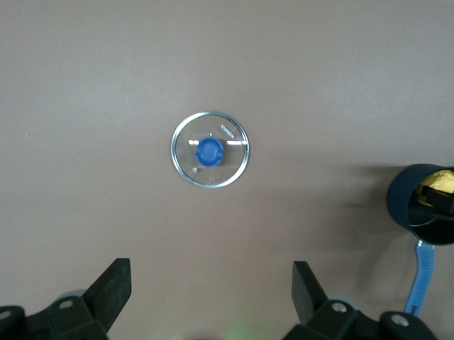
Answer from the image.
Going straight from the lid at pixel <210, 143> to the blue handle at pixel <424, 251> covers 51.2 centimetres.
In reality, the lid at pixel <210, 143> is 17.2 centimetres wide.
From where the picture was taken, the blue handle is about 58.5 centimetres away.
